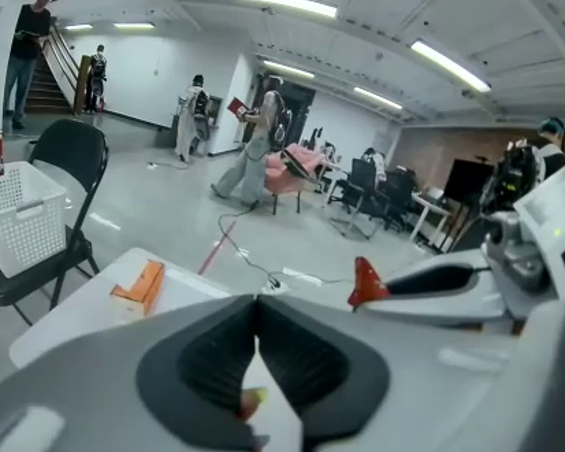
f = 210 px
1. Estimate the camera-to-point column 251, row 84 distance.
About 4.59 metres
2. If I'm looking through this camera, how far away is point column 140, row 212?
About 1.45 metres
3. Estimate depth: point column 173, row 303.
About 0.50 metres
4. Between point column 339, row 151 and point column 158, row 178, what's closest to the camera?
Point column 158, row 178
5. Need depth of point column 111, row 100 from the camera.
About 3.42 metres
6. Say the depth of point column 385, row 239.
About 3.13 metres
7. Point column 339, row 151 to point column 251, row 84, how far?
About 3.03 metres
